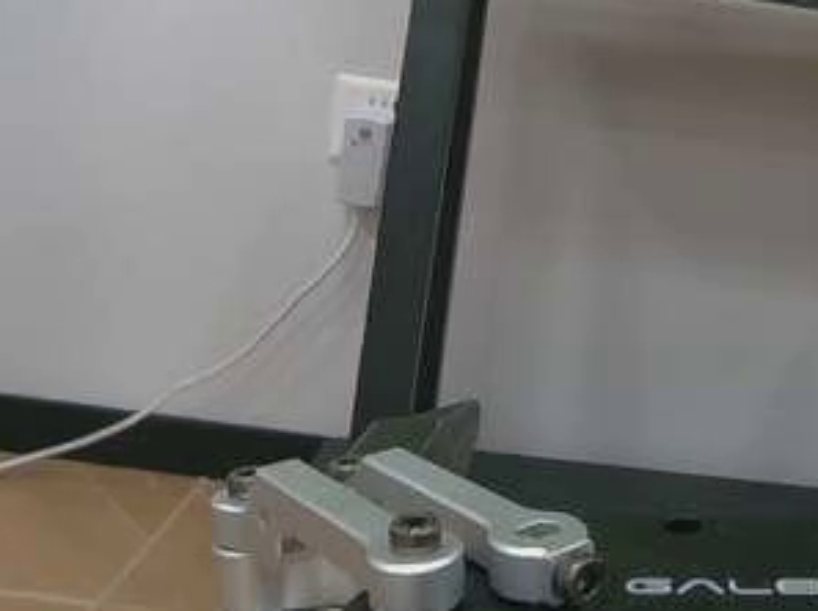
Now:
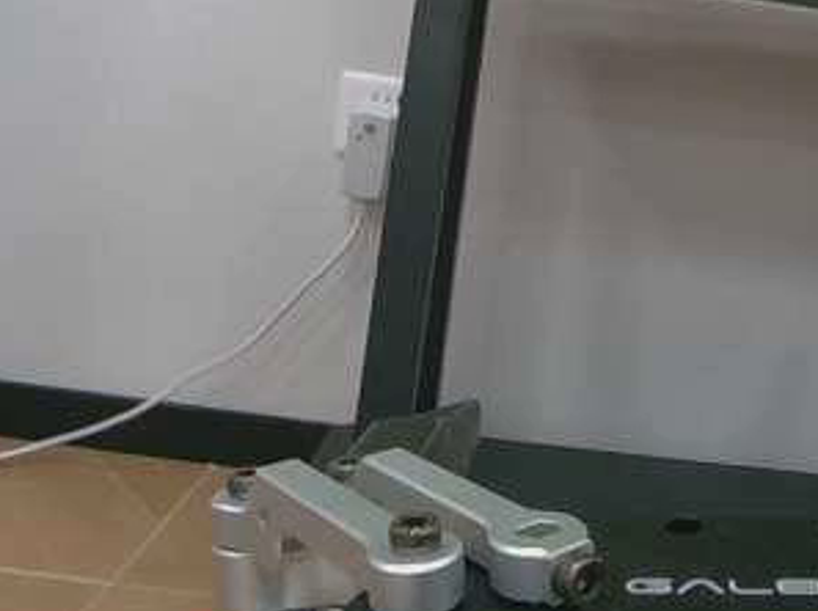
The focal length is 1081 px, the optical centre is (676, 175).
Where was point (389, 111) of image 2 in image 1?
[386, 116]
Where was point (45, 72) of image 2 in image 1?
[32, 76]
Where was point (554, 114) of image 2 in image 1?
[556, 119]
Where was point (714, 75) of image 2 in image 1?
[720, 79]
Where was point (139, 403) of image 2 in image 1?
[129, 414]
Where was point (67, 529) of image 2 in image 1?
[53, 547]
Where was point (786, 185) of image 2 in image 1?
[793, 192]
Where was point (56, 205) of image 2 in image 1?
[44, 211]
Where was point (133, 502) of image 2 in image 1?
[122, 518]
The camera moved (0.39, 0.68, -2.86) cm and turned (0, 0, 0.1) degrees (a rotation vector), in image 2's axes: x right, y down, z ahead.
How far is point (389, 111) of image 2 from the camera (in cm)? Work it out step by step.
In image 1: (386, 116)
Lens distortion: small
Corrected for the turn = (386, 116) rotated by (0, 0, -0.1) degrees = (386, 117)
Shift in y = 117 - 111 = 6 px, too small to triangulate
Depth by eye ≈ 105.3 cm
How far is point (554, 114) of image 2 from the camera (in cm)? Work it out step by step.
In image 1: (556, 119)
Lens distortion: small
Corrected for the turn = (556, 119) rotated by (0, 0, -0.1) degrees = (556, 119)
Shift in y = 119 - 114 = 5 px, too small to triangulate
Depth by eye ≈ 108.7 cm
